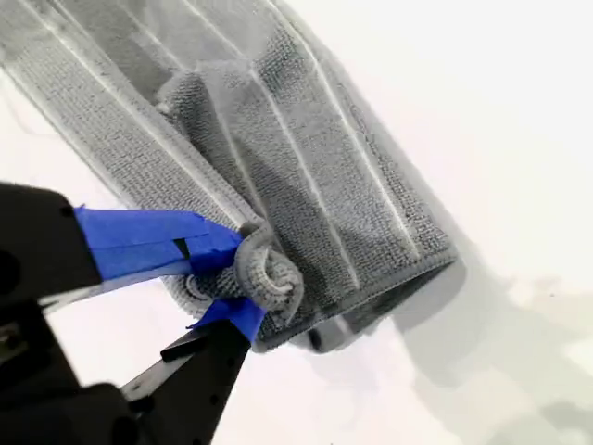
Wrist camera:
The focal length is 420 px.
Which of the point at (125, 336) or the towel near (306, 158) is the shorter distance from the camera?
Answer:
The towel near (306, 158) is closer.
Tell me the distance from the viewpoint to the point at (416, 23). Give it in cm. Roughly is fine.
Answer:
Its depth is about 16 centimetres.
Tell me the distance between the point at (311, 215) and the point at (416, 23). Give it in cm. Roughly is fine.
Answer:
I'd say 8 centimetres.
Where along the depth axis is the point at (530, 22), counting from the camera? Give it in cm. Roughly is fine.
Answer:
I'd estimate 15 centimetres.
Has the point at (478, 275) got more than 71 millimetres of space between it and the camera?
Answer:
Yes
